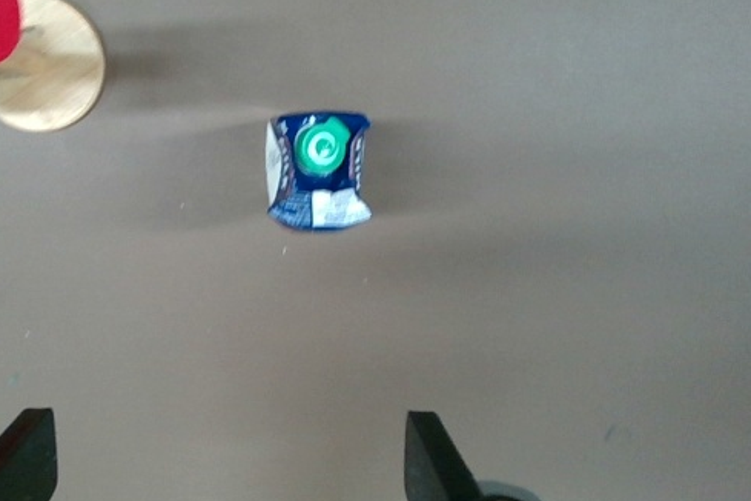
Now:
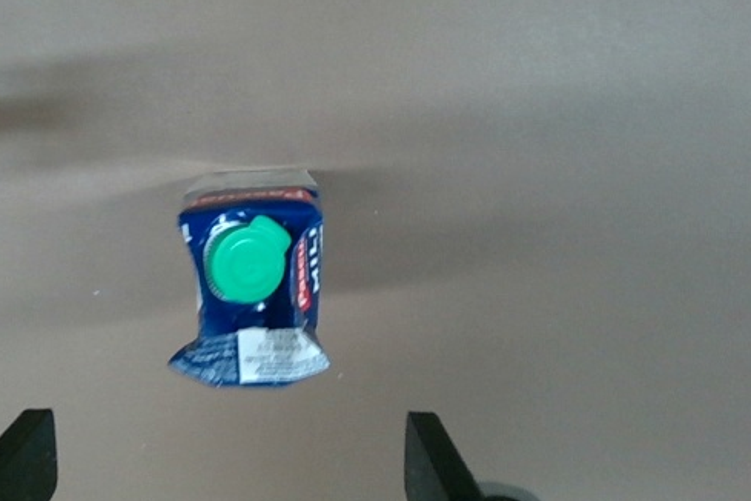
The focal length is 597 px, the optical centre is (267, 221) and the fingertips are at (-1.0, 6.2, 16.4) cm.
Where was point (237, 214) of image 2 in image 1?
[316, 117]
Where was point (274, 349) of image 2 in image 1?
[335, 205]
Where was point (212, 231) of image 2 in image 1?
[300, 127]
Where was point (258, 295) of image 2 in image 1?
[328, 169]
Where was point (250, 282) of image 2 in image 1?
[323, 160]
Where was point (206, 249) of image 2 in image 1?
[296, 138]
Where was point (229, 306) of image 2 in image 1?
[308, 177]
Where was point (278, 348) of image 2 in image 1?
[338, 204]
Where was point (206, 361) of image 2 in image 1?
[292, 209]
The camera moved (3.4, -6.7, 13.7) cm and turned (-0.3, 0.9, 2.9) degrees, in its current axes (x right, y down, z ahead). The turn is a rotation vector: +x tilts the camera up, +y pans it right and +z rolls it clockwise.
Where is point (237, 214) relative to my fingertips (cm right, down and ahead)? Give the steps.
Match in image 1: (316, 117)
Lens distortion: small
Corrected for the turn = (316, 117) rotated by (0.3, -0.9, -2.9) degrees = (301, 112)
Disparity in y = 112 − 214 = -102 px
Pixels from centre = 112 − 221 = -109 px
Depth = (focal length × move down − pixels from centre × move ahead) / disparity = (597 × (-6.7) − (-109) × 13.7) / (-102) = (-3999.9 − (-1493.3)) / (-102) = -2506.6 / (-102) = 24.6 cm
Right of the camera = (x − centre x) × depth / focal length = (237 − 267) × 24.6 / 597 = -1.2 cm
Down from the camera = (y − centre y) × depth / focal length = (214 − 221) × 24.6 / 597 = -0.3 cm
Offset = (right, down, depth) − fingertips = (-1.2, -0.3, 24.6) − (-1.0, 6.2, 16.4) = (-0.2, -6.5, 8.2) cm
Between the fingers? no
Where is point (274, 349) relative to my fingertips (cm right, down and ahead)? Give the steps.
Match in image 1: (335, 205)
Lens distortion: small
Corrected for the turn = (335, 205) rotated by (0.3, -0.9, -2.9) degrees = (325, 199)
Disparity in y = 199 − 349 = -150 px
Pixels from centre = 199 − 221 = -22 px
Depth = (focal length × move down − pixels from centre × move ahead) / disparity = (597 × (-6.7) − (-22) × 13.7) / (-150) = (-3999.9 − (-301.4)) / (-150) = -3698.5 / (-150) = 24.7 cm
Right of the camera = (x − centre x) × depth / focal length = (274 − 267) × 24.7 / 597 = 0.3 cm
Down from the camera = (y − centre y) × depth / focal length = (349 − 221) × 24.7 / 597 = 5.3 cm
Offset = (right, down, depth) − fingertips = (0.3, 5.3, 24.7) − (-1.0, 6.2, 16.4) = (1.3, -0.9, 8.3) cm
Between the fingers? no
